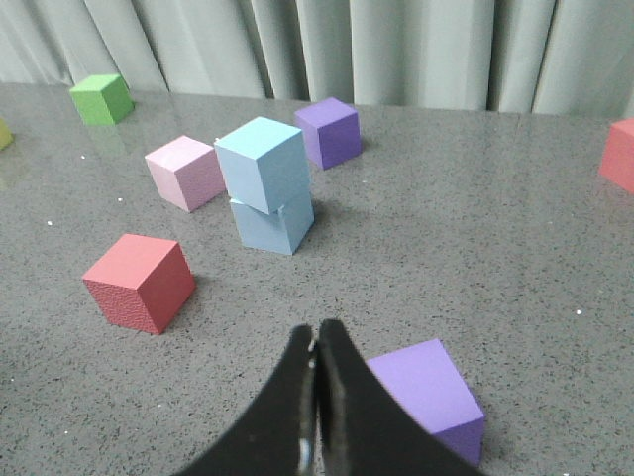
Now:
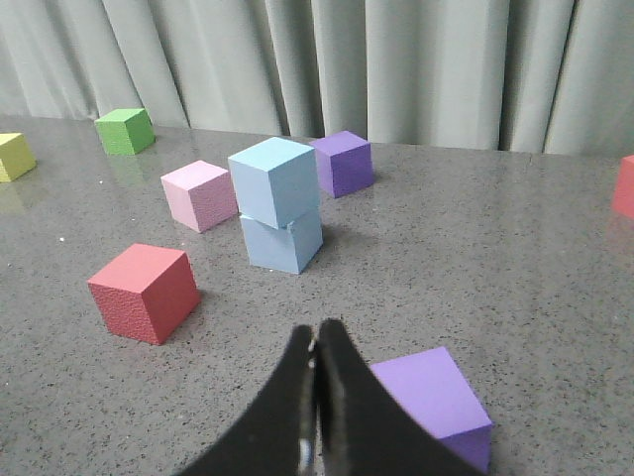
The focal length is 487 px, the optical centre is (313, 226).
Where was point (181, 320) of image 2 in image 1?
[179, 308]
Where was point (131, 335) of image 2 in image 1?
[130, 326]
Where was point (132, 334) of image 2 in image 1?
[131, 325]
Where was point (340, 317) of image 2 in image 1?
[335, 301]
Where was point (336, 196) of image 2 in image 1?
[325, 168]
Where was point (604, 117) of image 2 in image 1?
[593, 75]
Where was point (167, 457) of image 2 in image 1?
[177, 448]
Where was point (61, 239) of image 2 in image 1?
[49, 223]
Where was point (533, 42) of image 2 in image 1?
out of view
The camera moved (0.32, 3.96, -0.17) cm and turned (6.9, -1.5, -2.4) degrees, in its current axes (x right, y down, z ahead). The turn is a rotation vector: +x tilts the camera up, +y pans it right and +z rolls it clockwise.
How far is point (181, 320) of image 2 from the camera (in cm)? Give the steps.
Match in image 1: (179, 308)
Lens distortion: small
Without the rotation = (179, 308) rotated by (-6.9, 1.5, 2.4) degrees = (185, 363)
Shift in y = 363 − 320 = 43 px
Pixels from centre = 363 − 226 = 137 px
Depth = (focal length × move down − pixels from centre × move ahead) ÷ shift = (487 × 3.96 − 137 × (-0.17)) ÷ 43 = (1928.52 − (-23.29)) ÷ 43 = 1951.81 ÷ 43 = 45.4 cm
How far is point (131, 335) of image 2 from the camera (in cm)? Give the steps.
Match in image 1: (130, 326)
Lens distortion: small
Without the rotation = (130, 326) rotated by (-6.9, 1.5, 2.4) degrees = (134, 380)
Shift in y = 380 − 335 = 45 px
Pixels from centre = 380 − 226 = 154 px
Depth = (focal length × move down − pixels from centre × move ahead) ÷ shift = (487 × 3.96 − 154 × (-0.17)) ÷ 45 = (1928.52 − (-26.18)) ÷ 45 = 1954.7 ÷ 45 = 43.4 cm
